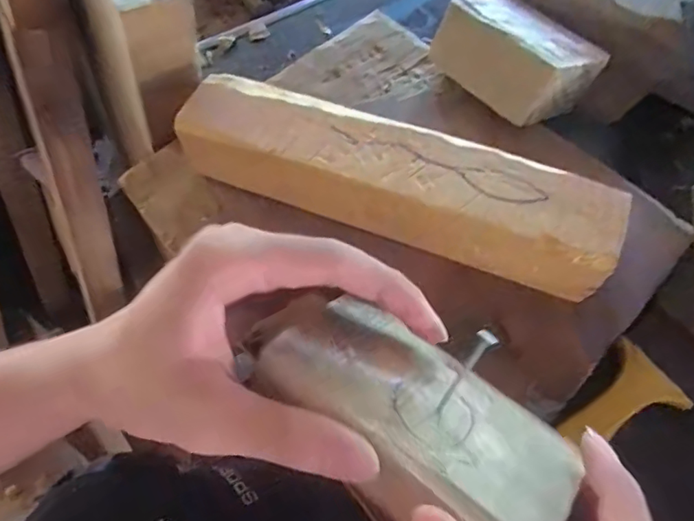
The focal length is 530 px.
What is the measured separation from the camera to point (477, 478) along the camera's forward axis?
175 mm

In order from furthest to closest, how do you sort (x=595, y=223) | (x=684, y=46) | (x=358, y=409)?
(x=684, y=46) > (x=595, y=223) > (x=358, y=409)

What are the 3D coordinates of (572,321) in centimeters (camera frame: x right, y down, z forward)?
(11.4, 3.1, 26.7)

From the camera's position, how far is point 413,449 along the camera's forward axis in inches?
6.97

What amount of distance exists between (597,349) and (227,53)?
320 mm

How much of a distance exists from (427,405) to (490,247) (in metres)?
0.094

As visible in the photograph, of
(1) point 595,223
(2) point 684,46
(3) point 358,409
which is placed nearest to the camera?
(3) point 358,409

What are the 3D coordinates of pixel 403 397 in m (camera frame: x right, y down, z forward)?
(0.021, 0.050, 0.193)

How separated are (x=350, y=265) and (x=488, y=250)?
0.098 m

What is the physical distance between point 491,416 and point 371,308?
6.4 cm

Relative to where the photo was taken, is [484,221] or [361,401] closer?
[361,401]

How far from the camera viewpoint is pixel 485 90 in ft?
1.033

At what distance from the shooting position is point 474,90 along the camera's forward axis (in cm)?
32.0

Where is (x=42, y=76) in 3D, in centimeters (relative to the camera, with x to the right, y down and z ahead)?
(-23.9, -14.4, 41.7)

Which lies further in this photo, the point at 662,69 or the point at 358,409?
the point at 662,69

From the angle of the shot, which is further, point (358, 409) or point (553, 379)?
point (553, 379)

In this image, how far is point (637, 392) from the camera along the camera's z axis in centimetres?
26.3

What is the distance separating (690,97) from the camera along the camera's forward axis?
32.2 cm

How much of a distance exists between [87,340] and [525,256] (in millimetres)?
194

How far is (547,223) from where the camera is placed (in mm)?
243

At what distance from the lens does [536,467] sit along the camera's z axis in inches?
7.32

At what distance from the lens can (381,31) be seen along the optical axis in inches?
14.40

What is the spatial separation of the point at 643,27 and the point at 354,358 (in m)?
0.289
